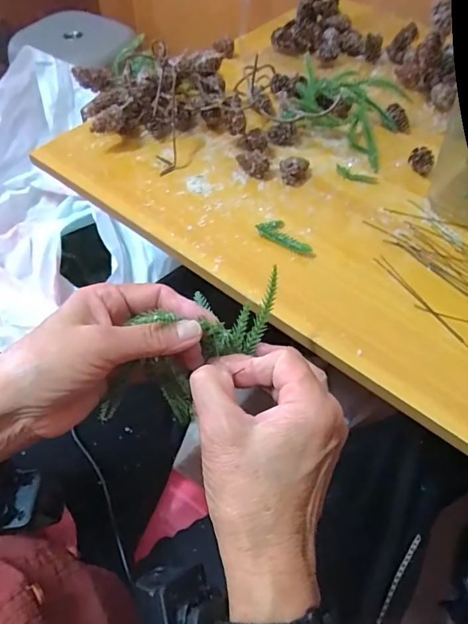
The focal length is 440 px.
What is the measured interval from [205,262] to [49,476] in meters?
0.222

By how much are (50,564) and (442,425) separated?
270 millimetres

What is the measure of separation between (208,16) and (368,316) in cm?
102.8

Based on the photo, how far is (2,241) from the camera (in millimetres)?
846

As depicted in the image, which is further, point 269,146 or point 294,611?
point 269,146

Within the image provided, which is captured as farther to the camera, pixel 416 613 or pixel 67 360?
pixel 416 613

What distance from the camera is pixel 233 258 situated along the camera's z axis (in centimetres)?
39.6

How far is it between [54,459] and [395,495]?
0.965 ft

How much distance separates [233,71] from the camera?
23.46 inches

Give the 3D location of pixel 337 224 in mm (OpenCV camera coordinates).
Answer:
(99, -84, 423)

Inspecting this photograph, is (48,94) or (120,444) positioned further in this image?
(48,94)

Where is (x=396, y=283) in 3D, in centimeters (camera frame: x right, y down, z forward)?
(14.1, -2.5, 38.5)

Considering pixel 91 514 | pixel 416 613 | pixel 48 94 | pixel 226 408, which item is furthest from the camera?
pixel 48 94

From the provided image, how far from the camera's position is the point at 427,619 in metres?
0.650

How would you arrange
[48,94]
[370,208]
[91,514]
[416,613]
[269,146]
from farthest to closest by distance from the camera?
[48,94] → [416,613] → [269,146] → [370,208] → [91,514]

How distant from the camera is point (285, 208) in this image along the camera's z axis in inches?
17.06

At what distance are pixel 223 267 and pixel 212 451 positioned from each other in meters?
0.205

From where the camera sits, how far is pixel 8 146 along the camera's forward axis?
2.827ft

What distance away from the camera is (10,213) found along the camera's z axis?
89.1cm

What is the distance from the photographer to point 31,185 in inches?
34.49

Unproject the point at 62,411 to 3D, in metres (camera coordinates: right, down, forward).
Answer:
(-0.095, 0.055, 0.246)

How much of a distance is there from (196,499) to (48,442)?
0.182 metres

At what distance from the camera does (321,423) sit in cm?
21.5
